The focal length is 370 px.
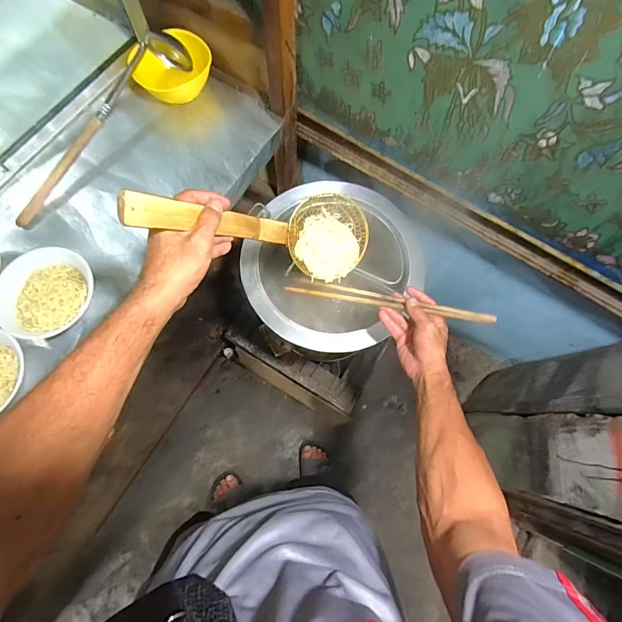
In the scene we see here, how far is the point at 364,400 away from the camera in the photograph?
4.520 feet

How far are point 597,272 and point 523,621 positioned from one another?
0.696 m

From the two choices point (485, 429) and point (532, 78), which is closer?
point (532, 78)

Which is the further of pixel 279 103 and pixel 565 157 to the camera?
pixel 279 103

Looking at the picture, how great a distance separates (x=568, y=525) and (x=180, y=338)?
118.9 cm

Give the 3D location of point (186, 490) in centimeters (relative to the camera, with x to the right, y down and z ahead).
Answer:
(-44.4, 64.4, 131.0)

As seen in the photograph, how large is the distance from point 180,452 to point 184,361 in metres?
0.373

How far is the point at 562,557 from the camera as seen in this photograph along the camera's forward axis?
1241mm

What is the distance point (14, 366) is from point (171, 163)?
471 mm

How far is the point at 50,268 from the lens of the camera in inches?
24.87

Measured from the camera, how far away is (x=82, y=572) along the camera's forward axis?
1160 mm

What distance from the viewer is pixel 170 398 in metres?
1.216

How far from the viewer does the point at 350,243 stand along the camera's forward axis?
0.694 m

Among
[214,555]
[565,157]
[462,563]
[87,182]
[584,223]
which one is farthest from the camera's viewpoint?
[87,182]

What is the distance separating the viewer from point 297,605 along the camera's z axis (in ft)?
0.954

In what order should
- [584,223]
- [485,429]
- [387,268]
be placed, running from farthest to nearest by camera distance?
[485,429], [387,268], [584,223]

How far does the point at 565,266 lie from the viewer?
76.2cm

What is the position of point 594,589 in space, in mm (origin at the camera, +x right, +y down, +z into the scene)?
(969, 949, 1247)

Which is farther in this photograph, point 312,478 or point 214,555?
point 312,478

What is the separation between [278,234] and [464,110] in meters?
0.374

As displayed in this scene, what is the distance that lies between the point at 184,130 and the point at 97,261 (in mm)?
340

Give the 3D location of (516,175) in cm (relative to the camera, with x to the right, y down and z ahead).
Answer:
(36.9, -24.3, 65.7)

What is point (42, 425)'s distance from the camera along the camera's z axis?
10.87 inches
